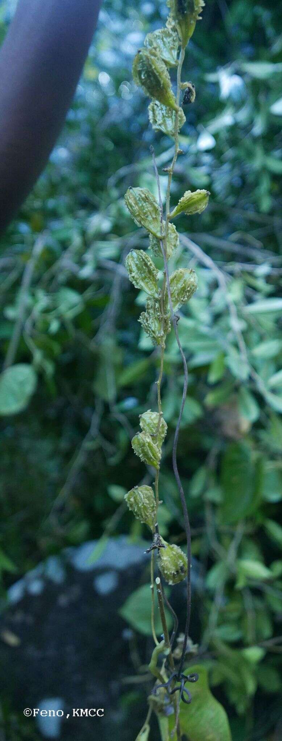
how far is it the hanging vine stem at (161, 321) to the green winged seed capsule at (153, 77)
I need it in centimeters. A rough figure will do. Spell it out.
Nine centimetres
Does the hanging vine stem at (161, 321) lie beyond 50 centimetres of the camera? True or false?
False
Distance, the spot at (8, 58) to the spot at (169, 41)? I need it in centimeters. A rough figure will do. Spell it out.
Sixteen centimetres
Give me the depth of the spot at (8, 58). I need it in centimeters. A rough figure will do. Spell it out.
Thirty-nine centimetres
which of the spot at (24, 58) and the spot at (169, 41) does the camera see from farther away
The spot at (24, 58)
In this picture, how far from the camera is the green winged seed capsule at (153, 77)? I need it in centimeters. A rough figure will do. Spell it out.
Twenty-five centimetres
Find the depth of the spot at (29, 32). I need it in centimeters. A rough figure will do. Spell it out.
Thirty-nine centimetres
